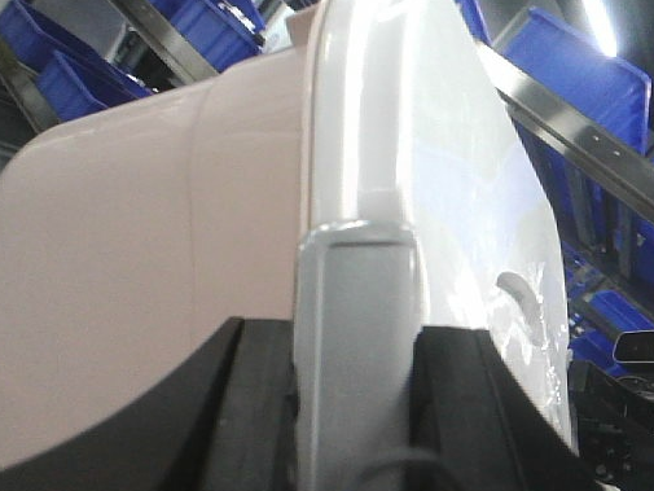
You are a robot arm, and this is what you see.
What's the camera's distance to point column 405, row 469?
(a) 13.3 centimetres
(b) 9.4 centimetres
b
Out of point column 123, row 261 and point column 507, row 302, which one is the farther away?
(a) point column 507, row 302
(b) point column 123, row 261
a
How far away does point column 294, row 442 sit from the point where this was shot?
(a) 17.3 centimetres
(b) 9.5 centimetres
b
